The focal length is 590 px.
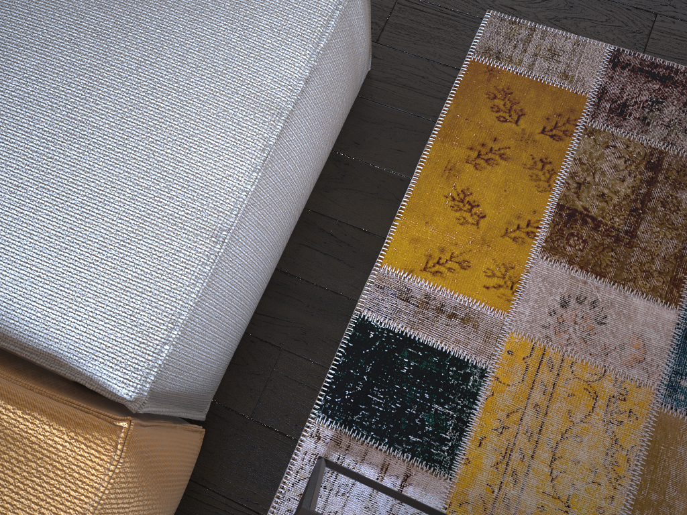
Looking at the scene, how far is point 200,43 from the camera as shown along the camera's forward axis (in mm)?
997

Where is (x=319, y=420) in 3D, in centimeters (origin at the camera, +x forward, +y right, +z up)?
(116, -5, -31)

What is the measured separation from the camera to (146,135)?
95 cm

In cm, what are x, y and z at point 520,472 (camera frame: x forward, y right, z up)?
(110, 33, -39)

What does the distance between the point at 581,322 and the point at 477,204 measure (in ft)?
1.04

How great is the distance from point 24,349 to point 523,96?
1.11 meters

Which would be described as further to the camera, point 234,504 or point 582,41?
point 582,41

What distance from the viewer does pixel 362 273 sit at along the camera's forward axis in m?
1.25

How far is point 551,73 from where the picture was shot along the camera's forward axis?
4.43ft

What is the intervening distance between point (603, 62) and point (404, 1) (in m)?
0.49

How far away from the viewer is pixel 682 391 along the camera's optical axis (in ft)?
3.69

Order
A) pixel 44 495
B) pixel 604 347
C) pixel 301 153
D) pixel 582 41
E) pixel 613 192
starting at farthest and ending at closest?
pixel 582 41
pixel 613 192
pixel 604 347
pixel 301 153
pixel 44 495

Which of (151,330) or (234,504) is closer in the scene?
(151,330)

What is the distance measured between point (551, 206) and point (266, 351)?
67 centimetres

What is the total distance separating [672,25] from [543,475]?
41.6 inches

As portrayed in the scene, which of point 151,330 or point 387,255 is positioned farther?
point 387,255

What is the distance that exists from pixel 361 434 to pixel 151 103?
27.9 inches

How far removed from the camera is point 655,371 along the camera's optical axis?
1.14 meters

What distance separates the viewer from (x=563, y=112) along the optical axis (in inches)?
51.9

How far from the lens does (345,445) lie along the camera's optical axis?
1141mm

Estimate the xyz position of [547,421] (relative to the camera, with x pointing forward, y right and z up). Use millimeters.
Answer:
(1127, 387, -304)

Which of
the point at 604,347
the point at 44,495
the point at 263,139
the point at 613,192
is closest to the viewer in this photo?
the point at 44,495

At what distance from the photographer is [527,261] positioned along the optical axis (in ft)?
4.01
